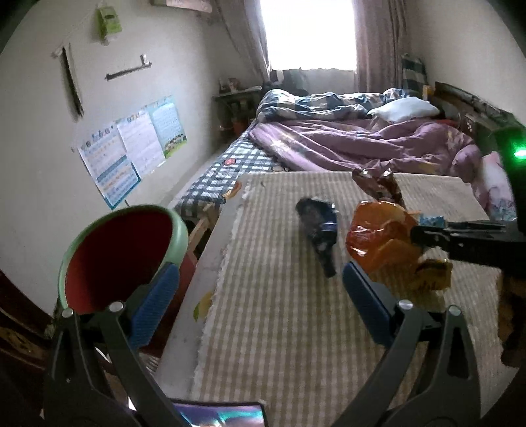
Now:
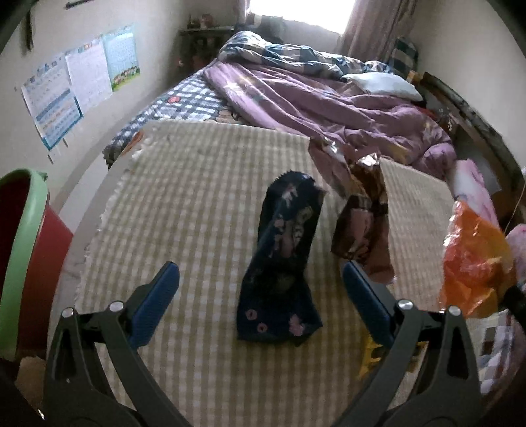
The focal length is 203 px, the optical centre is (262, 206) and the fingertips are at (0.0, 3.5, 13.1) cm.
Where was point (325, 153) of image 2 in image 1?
[361, 176]
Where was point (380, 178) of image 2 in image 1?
[396, 183]
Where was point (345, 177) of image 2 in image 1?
[374, 187]
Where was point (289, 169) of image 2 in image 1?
[345, 193]
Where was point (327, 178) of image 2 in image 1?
[367, 192]
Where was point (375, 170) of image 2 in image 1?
[391, 178]
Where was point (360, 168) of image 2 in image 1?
[383, 179]
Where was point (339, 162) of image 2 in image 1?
[368, 178]
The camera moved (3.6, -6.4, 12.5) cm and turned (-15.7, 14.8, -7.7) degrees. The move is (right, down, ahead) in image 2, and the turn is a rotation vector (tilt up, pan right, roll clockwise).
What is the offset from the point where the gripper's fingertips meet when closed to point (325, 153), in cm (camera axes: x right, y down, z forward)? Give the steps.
Match in image 1: (361, 176)
Lens distortion: small
Without the rotation = (361, 176) rotated by (15.7, -14.8, 7.7) degrees = (313, 131)
Disparity in y = 131 - 153 = -22 px
Pixels from centre = 131 - 206 = -75 px
Depth = (focal length * move down - pixels from centre * move ahead) / disparity = (203 * (-6.4) - (-75) * 12.5) / (-22) = (-1299.2 - (-937.5)) / (-22) = -361.7 / (-22) = 16.4 cm
Right of the camera ~ 5.5 cm
Down from the camera ~ -4.5 cm
Offset = (right, down, depth) - fingertips = (5.5, -4.5, 16.4) - (0.0, 3.5, 13.1) = (5.5, -8.0, 3.3) cm
Between the fingers? no
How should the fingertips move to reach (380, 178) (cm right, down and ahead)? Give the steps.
Match in image 1: (396, 183)
Lens distortion: too large to triangulate
Depth by eye ~ 13.9 cm
Right of the camera ~ 9.3 cm
Down from the camera ~ -2.2 cm
Offset = (right, down, depth) - fingertips = (9.3, -2.2, 13.9) - (0.0, 3.5, 13.1) = (9.3, -5.7, 0.8) cm
Between the fingers? no
